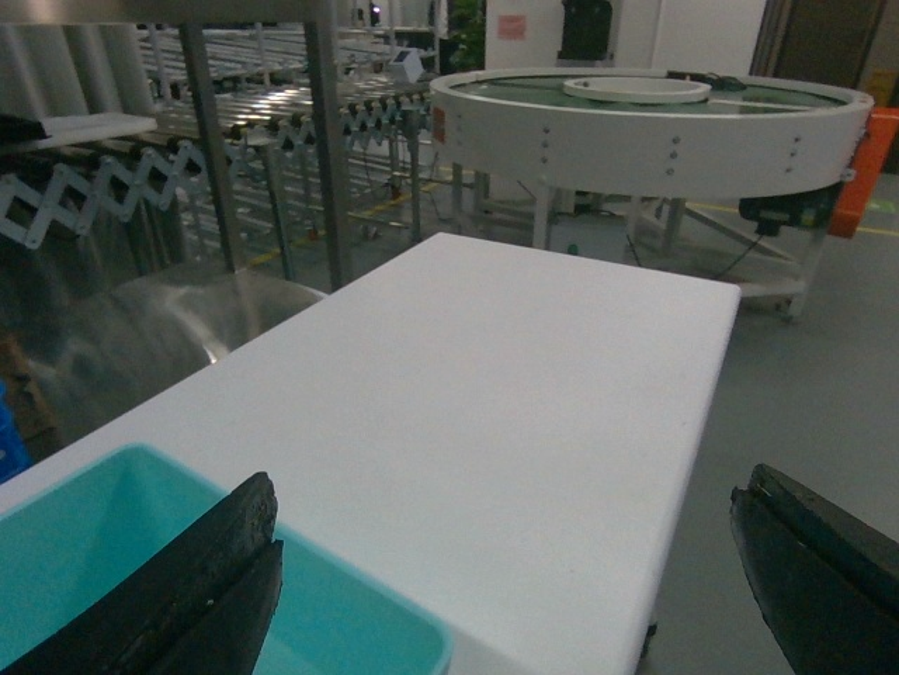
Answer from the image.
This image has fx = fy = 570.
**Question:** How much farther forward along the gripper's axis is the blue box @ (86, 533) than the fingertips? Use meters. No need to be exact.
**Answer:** Around 0.15 m

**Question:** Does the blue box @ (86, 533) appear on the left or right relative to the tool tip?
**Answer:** Left

